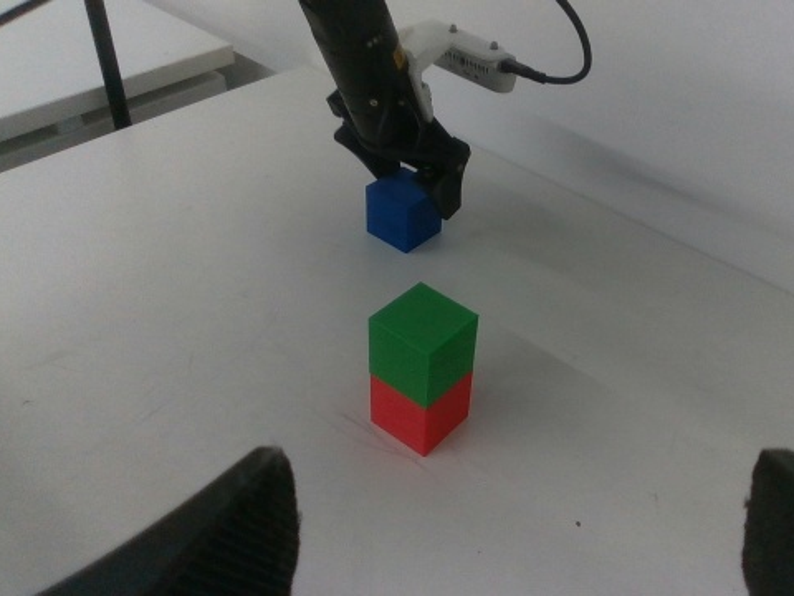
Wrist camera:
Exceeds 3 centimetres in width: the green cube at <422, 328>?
Yes
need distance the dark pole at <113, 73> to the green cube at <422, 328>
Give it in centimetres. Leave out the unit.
59.3
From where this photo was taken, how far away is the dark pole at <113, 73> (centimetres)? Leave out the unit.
84.3
